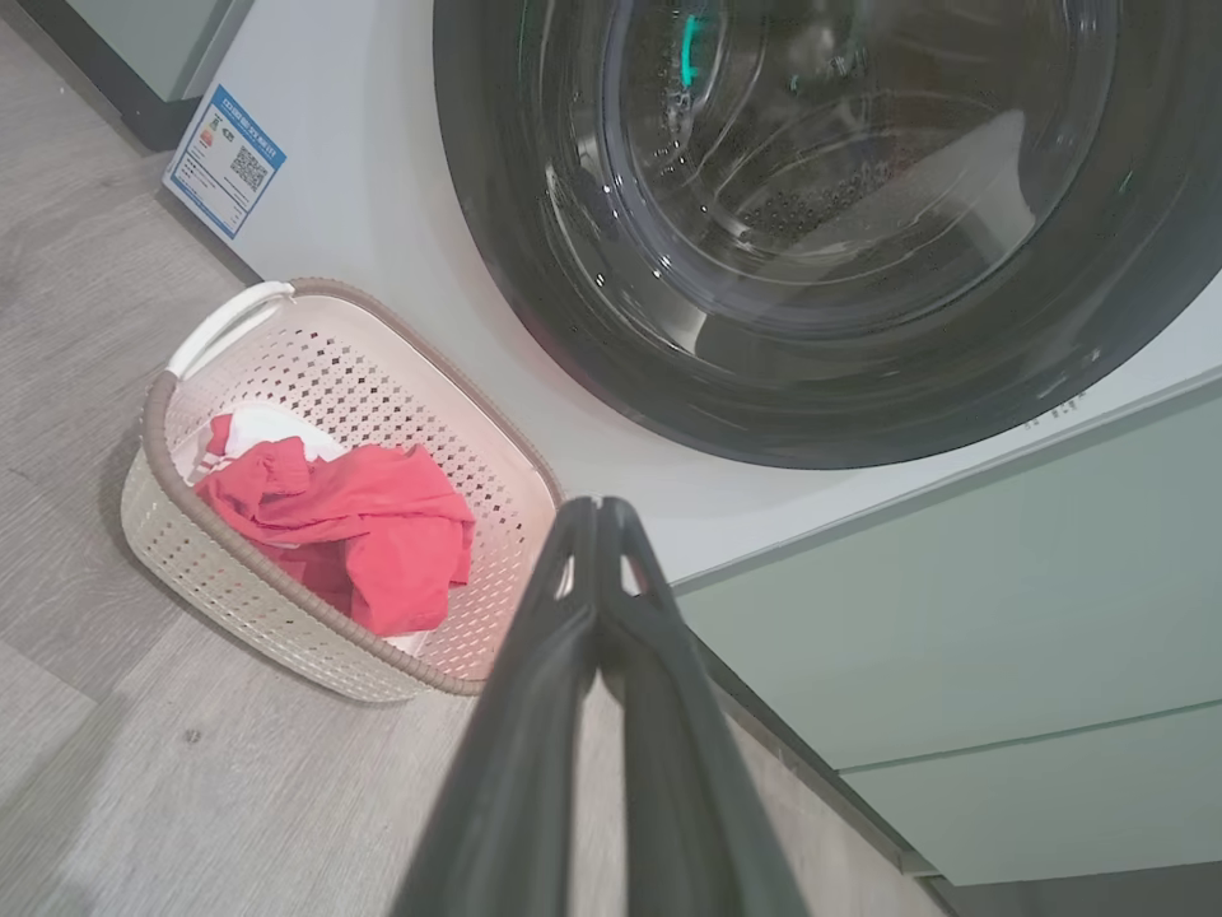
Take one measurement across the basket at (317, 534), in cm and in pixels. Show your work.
Physical size ≈ 26.0 cm
Opposite edges: (240, 637), (445, 364)
Apparent size = √((445 - 240)² + (637 - 364)²) = 341 px
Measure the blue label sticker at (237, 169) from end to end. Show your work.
Physical size ≈ 7.6 cm
Opposite edges: (189, 138), (265, 188)
Apparent size = √((265 - 189)² + (188 - 138)²) = 91 px
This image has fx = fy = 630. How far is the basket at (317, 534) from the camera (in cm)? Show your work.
Depth = focal length · physical size / apparent size = 630 · 26.0 / 341 = 48.0 cm
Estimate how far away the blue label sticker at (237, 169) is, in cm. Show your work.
Depth = focal length · physical size / apparent size = 630 · 7.6 / 91 = 52.6 cm
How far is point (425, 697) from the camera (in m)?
0.564
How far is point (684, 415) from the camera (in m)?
0.501
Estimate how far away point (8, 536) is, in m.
0.385
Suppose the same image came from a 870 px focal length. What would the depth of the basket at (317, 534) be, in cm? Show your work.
Depth = focal length · physical size / apparent size = 870 · 26.0 / 341 = 66.3 cm
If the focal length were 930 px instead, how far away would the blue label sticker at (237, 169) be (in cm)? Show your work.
Depth = focal length · physical size / apparent size = 930 · 7.6 / 91 = 77.7 cm
